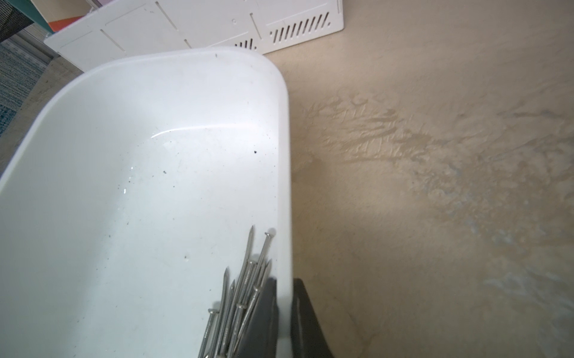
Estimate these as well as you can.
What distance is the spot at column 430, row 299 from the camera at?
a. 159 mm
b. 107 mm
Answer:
b
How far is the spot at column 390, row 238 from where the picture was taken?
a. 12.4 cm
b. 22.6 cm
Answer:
a
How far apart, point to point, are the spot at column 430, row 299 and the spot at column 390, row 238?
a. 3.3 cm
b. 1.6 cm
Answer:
a
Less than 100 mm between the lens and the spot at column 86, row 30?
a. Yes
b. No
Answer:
b
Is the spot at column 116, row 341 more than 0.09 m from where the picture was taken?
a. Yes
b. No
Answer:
a
